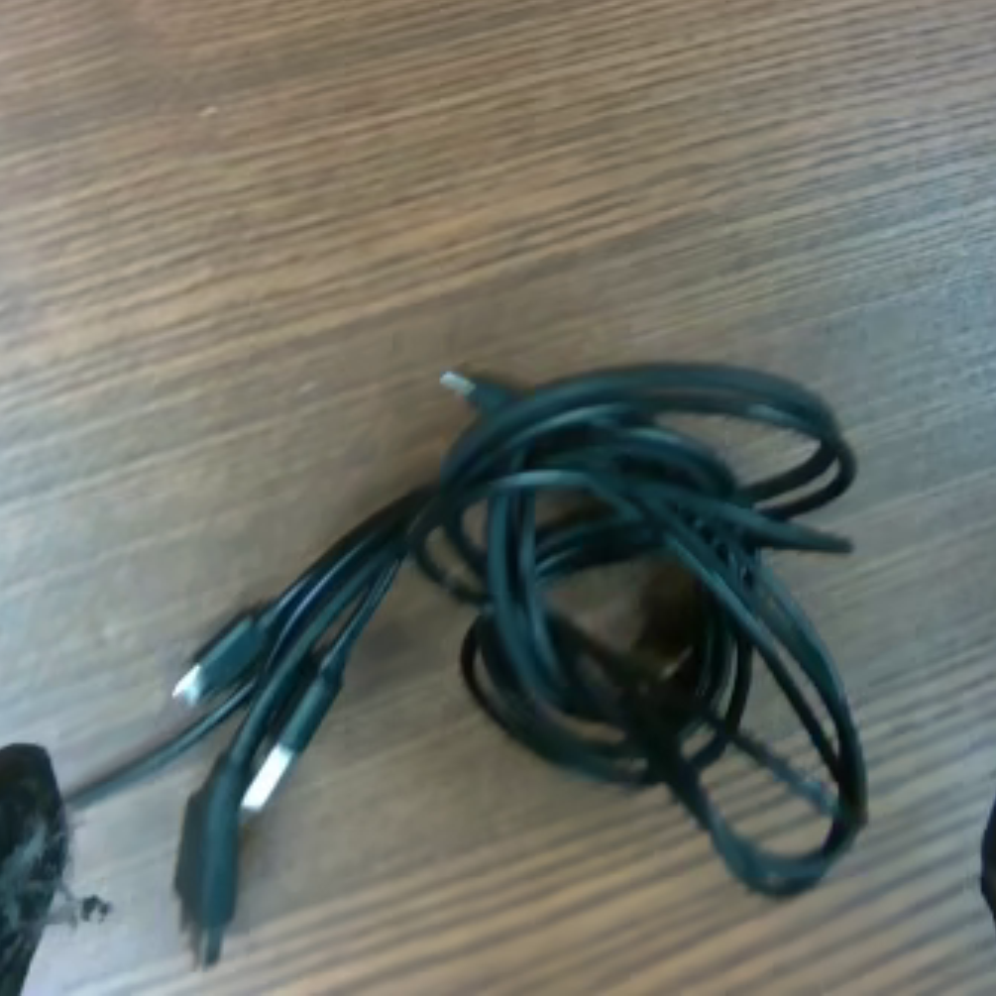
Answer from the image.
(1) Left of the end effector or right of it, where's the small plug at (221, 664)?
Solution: left
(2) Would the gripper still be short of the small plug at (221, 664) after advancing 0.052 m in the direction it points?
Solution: yep
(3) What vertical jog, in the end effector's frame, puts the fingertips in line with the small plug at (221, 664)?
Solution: down 0.054 m
